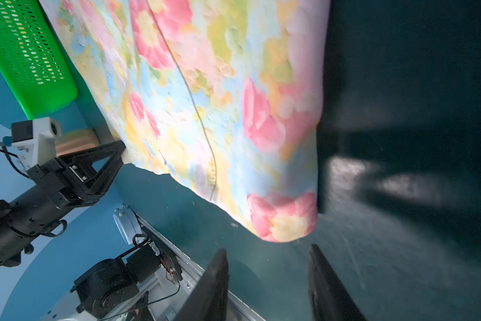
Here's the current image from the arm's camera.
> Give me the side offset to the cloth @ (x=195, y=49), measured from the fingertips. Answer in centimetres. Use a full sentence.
The left/right displacement of the cloth @ (x=195, y=49) relative to the tool tip is 4.2 cm left.
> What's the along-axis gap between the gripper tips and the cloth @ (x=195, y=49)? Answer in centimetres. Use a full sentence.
Looking down the gripper's axis, the fingertips are behind the cloth @ (x=195, y=49) by 6.3 cm.
